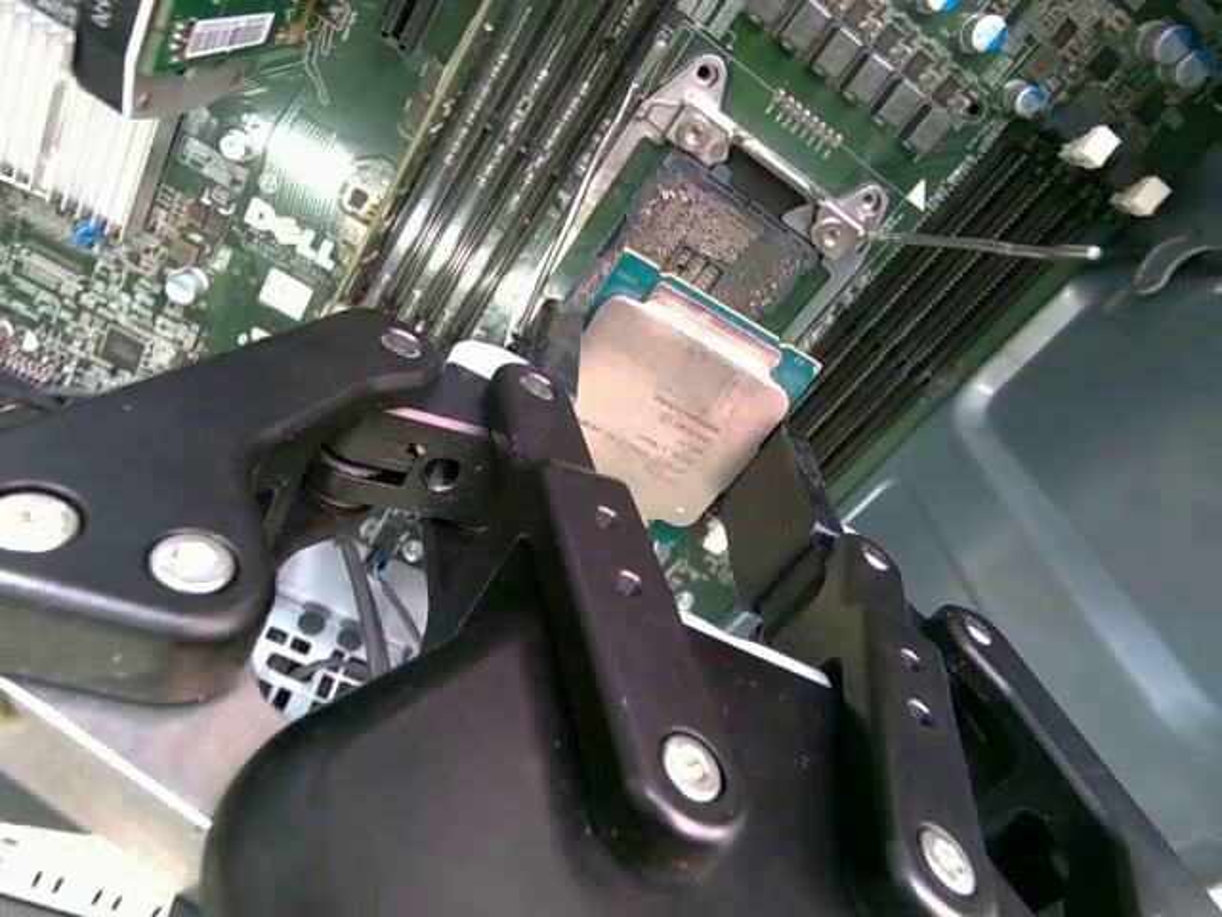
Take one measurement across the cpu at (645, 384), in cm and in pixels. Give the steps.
True size ≈ 4.2 cm
Edge pixels: (580, 344), (755, 453)
Size in the image = √((755 − 580)² + (453 − 344)²) = 206 px
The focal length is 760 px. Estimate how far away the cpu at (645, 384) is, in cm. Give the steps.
Depth = focal length × true size / size in the image = 760 × 4.2 / 206 = 15.5 cm
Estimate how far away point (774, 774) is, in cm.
7.4
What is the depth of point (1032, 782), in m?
0.09
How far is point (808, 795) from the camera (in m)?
0.07
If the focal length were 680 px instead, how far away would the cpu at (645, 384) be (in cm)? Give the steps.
Depth = focal length × true size / size in the image = 680 × 4.2 / 206 = 13.9 cm
